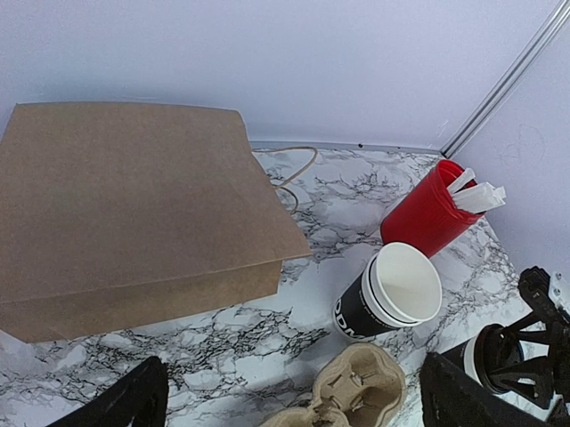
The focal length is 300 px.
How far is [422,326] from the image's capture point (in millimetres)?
412

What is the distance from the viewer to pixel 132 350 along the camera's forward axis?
27.1 cm

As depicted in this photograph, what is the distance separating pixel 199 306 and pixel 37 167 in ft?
0.75

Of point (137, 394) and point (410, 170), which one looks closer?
point (137, 394)

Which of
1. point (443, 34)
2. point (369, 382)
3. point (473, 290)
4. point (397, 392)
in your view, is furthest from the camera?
point (473, 290)

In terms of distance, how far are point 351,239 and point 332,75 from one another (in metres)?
0.27

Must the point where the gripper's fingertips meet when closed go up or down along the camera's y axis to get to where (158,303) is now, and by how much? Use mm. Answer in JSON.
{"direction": "down", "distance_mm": 30}

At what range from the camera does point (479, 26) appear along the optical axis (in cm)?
43.2

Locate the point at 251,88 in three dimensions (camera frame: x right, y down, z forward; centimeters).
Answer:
(-6.0, -20.4, 43.6)

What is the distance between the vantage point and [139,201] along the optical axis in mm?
251

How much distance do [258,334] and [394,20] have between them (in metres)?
0.50

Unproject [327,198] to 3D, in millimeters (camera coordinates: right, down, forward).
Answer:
(61, -34, 496)

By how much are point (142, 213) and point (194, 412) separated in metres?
0.21

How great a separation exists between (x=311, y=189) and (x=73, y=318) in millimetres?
390

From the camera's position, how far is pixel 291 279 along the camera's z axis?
388mm

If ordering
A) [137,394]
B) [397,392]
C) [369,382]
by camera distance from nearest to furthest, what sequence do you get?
[137,394], [397,392], [369,382]

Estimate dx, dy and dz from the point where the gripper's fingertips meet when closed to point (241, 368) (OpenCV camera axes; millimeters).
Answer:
(-55, 112, 209)

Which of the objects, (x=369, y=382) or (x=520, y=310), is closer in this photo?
(x=369, y=382)

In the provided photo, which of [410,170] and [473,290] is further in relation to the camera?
[410,170]

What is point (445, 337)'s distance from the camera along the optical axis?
414 mm

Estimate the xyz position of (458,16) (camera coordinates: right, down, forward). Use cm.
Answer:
(30.7, -37.2, 40.5)

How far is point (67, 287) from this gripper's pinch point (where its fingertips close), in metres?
0.19

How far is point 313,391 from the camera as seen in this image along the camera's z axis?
0.894 ft

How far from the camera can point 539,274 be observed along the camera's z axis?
0.675 ft

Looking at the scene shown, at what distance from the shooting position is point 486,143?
0.70m

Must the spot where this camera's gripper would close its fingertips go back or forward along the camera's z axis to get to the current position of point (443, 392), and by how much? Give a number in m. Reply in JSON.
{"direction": "back", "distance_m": 0.019}

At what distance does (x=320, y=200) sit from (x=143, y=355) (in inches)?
13.59
